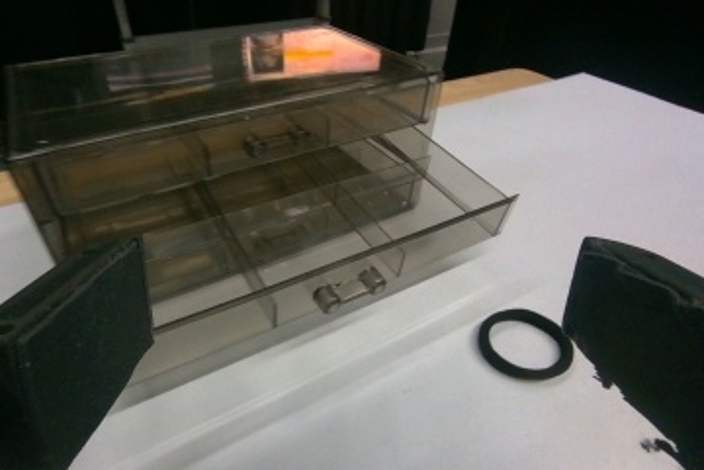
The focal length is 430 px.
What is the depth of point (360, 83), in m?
0.242
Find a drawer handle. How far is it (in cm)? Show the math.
Location: (341, 292)
Edge pixels: (317, 303), (382, 276)
Size in the image = √((382 - 317)² + (303 - 276)²) = 70 px
True size ≈ 3.4 cm
Depth = focal length × true size / size in the image = 430 × 3.4 / 70 = 20.9 cm
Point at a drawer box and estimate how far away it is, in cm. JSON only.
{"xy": [335, 214], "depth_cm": 27.3}
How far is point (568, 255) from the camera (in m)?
0.291
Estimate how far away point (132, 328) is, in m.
0.080
